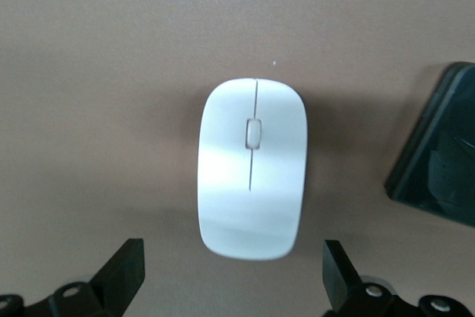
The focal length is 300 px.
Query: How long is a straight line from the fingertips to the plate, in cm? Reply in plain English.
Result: I can't spot any plate.
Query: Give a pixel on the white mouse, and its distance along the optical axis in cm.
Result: (251, 168), 16.7 cm
